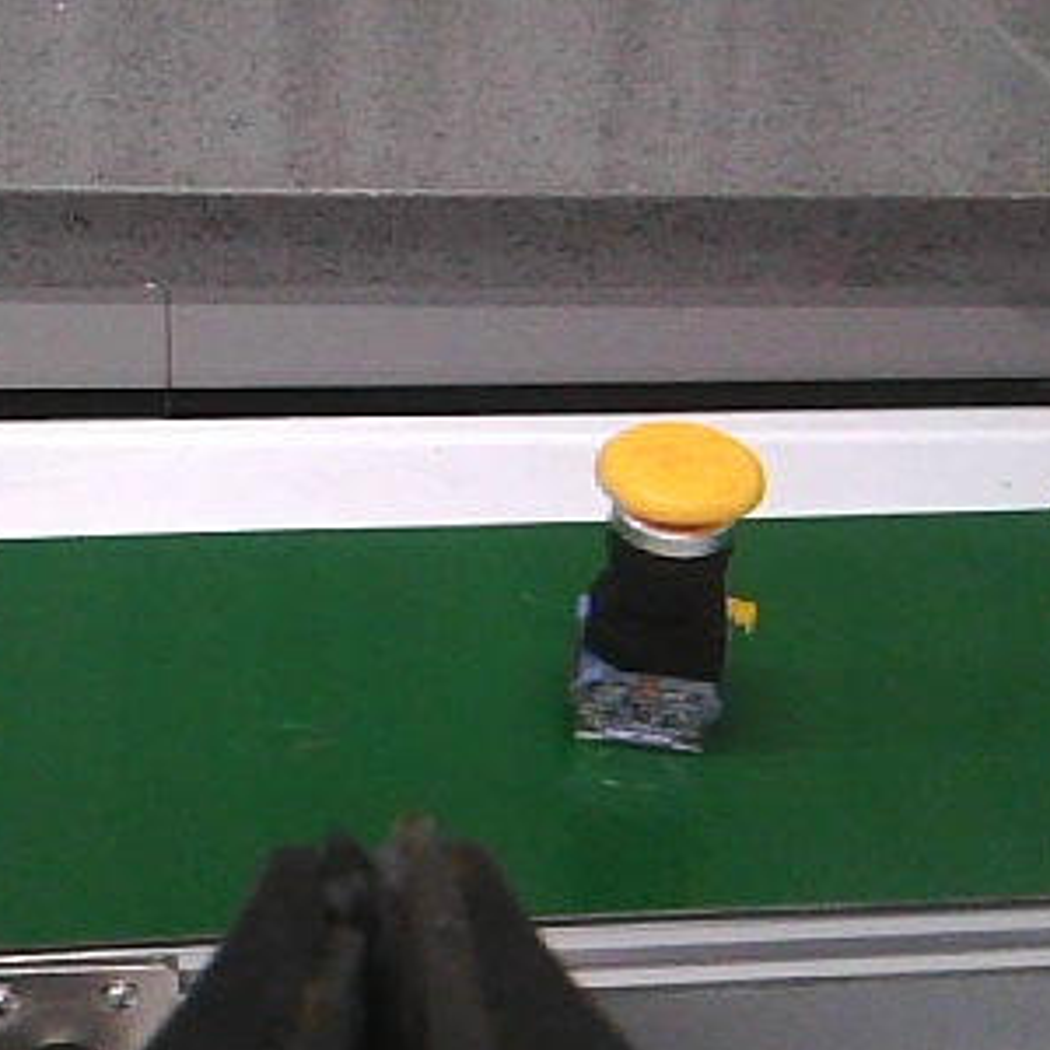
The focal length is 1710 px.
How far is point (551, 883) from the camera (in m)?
0.384
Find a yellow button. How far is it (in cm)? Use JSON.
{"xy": [673, 474], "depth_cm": 38.5}
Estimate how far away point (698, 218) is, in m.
0.629
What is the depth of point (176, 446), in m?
0.648
